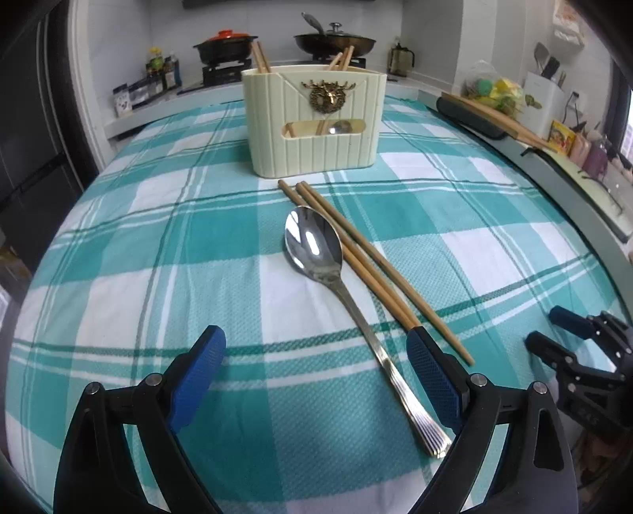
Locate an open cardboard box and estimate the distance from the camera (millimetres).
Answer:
I don't see the open cardboard box anywhere in the frame.
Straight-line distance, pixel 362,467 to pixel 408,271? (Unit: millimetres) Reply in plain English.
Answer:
It's about 143 mm.
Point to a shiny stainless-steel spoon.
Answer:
317,253
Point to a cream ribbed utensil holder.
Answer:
317,123
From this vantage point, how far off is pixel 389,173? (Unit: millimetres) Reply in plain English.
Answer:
It's 282 mm away.
